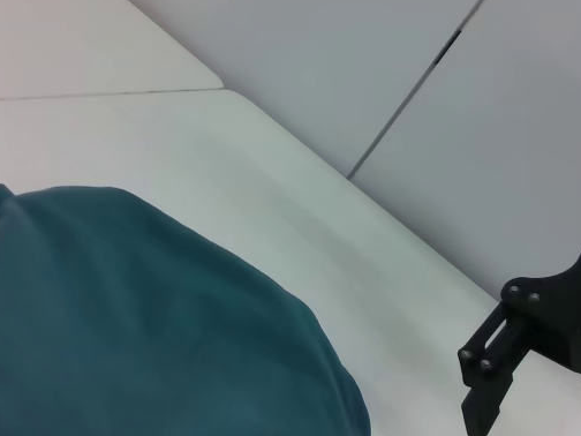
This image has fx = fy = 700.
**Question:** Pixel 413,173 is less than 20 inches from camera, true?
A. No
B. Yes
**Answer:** A

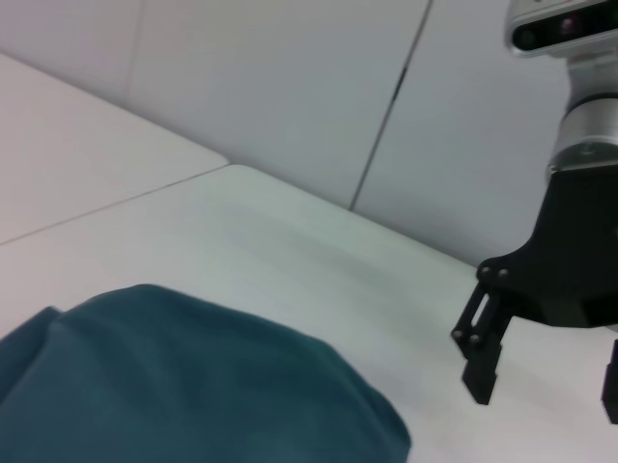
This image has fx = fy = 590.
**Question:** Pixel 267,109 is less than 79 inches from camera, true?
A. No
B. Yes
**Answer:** B

